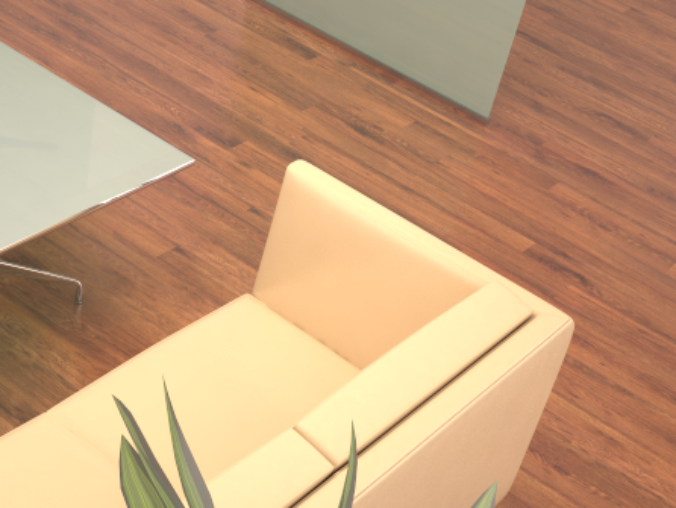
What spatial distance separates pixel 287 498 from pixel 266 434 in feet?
2.39

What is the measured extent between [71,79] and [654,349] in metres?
2.44

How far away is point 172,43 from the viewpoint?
5687 mm

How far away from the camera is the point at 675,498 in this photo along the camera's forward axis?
399cm

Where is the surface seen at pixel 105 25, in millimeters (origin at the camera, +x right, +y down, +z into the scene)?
(-982, -961, 5696)

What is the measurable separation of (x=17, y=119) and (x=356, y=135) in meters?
1.80

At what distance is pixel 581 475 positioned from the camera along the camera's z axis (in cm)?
399

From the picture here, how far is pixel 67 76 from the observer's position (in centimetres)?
528

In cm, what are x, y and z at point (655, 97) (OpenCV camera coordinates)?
(145, -71, 624)

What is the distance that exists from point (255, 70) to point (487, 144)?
1012 millimetres

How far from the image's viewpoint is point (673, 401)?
439 centimetres

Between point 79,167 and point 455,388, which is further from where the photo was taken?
point 79,167

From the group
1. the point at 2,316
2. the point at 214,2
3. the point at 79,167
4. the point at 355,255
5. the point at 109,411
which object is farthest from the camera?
the point at 214,2

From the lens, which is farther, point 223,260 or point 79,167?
point 223,260

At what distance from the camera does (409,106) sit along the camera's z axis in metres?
5.67

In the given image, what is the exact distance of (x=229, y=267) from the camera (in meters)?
4.47

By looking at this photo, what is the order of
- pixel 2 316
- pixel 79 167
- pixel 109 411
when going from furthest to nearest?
pixel 2 316 → pixel 79 167 → pixel 109 411

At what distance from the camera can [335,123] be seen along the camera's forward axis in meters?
5.42

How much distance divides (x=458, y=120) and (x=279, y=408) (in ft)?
8.57

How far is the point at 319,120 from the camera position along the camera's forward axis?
541 cm

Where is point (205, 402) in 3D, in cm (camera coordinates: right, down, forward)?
(-33, 36, 326)

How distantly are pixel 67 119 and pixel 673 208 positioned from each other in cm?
262

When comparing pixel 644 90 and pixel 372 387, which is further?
pixel 644 90
